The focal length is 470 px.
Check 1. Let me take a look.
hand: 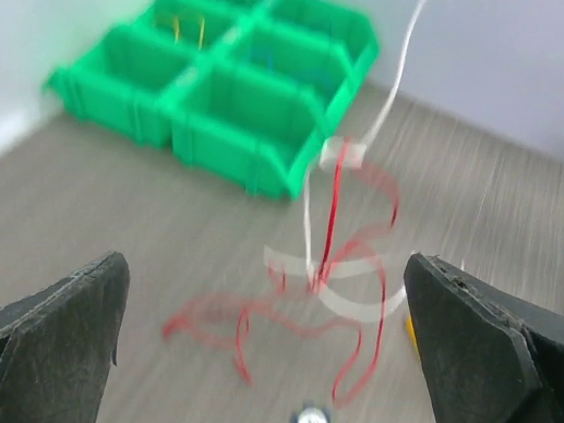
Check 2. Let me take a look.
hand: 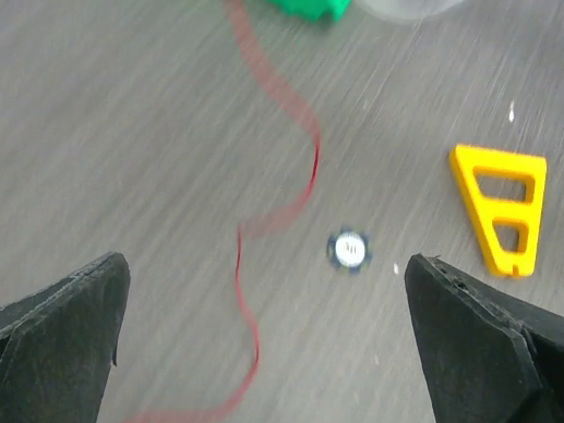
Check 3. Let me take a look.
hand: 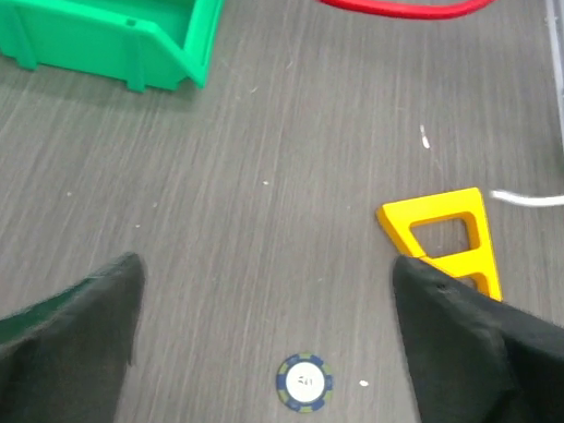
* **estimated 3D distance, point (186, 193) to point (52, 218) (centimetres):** 9.9
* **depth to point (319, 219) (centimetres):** 39.1
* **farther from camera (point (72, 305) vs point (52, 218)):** point (52, 218)
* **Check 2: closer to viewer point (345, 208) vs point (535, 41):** point (345, 208)
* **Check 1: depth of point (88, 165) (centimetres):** 57.4
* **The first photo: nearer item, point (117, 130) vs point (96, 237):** point (96, 237)
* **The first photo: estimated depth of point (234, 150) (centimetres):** 53.7
